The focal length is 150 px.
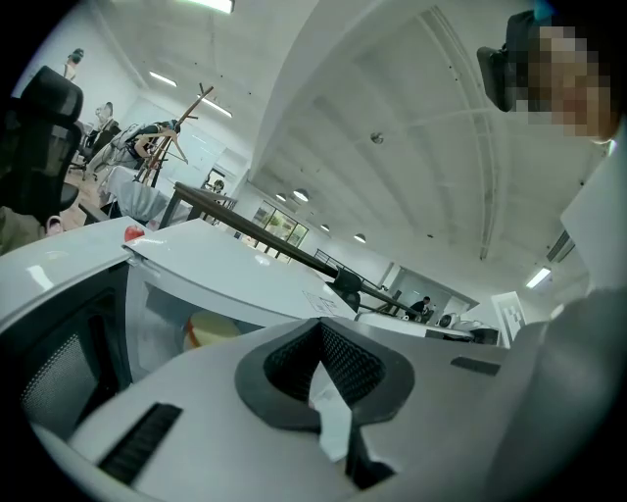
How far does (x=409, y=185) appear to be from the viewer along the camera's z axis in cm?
288.7

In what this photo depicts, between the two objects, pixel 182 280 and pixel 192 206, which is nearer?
pixel 182 280

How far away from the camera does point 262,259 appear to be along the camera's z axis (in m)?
0.347

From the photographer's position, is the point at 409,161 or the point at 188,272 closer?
the point at 188,272

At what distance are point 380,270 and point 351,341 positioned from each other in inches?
238.47

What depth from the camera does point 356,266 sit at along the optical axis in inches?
229.32

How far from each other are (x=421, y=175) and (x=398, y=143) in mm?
886

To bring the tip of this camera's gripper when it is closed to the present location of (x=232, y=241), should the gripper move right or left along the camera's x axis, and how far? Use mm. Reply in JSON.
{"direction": "left", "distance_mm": 209}

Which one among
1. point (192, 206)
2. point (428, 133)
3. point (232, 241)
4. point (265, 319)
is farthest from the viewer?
point (428, 133)

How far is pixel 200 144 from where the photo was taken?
9.494ft

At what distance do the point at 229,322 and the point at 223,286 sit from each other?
21.6 cm

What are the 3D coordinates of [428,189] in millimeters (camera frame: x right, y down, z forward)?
(2484, -1286, 2650)

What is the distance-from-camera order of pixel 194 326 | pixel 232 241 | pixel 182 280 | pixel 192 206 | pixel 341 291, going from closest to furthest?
pixel 182 280
pixel 194 326
pixel 232 241
pixel 192 206
pixel 341 291

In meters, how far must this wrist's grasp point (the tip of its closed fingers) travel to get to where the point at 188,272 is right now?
0.146

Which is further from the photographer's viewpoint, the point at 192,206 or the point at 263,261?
the point at 192,206

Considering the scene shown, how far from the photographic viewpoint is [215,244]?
245 mm

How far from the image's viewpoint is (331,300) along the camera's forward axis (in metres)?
0.343

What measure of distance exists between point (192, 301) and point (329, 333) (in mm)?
149

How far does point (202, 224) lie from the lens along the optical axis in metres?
0.299

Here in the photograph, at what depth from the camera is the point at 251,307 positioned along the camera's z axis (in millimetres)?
160

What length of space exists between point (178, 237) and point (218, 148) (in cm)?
480.6

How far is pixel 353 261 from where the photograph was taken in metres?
5.936

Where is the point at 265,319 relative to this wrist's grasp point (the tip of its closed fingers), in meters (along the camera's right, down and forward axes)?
(-0.071, 0.037, 0.064)

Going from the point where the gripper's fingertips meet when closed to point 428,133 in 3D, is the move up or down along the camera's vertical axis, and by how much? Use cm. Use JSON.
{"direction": "up", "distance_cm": 176.6}

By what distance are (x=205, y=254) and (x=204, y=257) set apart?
0.034 ft

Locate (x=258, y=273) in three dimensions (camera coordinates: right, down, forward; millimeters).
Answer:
(-102, 44, 253)

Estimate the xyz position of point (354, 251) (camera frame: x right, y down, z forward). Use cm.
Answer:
(163.1, 12.9, 605.3)
